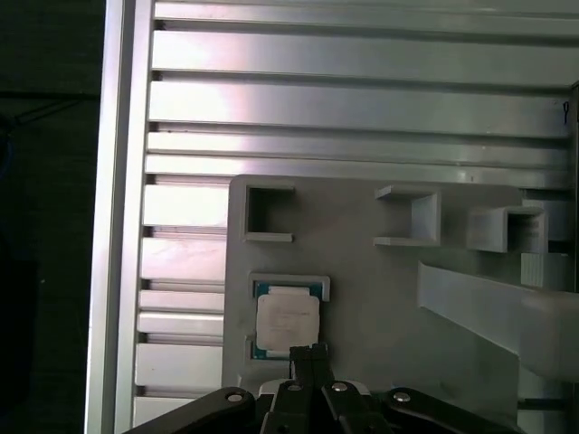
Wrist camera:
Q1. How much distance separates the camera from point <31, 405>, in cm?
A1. 110.0

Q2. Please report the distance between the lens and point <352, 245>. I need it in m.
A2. 0.264

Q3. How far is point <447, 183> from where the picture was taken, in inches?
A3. 10.5

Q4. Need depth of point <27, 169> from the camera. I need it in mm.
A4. 1129

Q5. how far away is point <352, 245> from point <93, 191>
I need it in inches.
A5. 43.3

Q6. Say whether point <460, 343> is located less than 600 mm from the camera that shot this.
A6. yes

